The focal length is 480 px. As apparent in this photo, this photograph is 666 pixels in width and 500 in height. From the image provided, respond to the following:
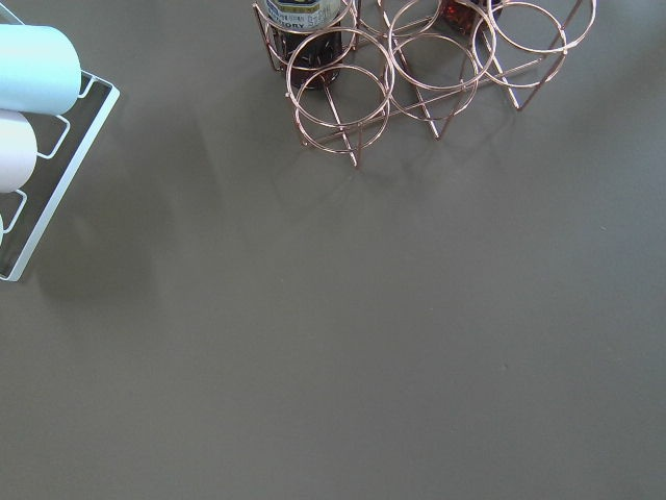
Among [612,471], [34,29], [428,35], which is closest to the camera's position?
[34,29]

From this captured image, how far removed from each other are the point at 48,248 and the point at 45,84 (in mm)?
176

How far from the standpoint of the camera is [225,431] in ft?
1.511

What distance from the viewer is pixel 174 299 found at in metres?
0.481

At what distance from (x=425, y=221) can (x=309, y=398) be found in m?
0.207

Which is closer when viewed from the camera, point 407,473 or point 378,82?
point 407,473

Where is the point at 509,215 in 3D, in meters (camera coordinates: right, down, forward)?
(0.175, -0.038, 0.483)

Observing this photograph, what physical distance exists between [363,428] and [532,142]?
1.085 ft

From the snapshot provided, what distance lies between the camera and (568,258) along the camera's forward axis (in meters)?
0.475

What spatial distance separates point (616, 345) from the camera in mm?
461

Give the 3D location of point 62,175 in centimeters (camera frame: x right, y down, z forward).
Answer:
(-27.8, -8.0, 49.7)

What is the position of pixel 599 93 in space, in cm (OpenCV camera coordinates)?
(27.6, -16.5, 49.9)

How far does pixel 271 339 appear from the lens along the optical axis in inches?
18.59

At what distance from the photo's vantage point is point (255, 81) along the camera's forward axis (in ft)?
1.686

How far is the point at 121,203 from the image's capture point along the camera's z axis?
49.8 centimetres

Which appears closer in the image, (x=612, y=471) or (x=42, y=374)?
(x=612, y=471)

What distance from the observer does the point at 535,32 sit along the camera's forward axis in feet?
1.679

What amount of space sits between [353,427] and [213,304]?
0.179 m

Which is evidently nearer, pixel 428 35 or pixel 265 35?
pixel 265 35

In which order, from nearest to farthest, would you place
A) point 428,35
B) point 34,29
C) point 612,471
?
1. point 34,29
2. point 612,471
3. point 428,35

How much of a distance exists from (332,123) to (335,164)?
0.045 m

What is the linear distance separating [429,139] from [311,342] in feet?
0.780

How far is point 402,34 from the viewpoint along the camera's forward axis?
52.0cm
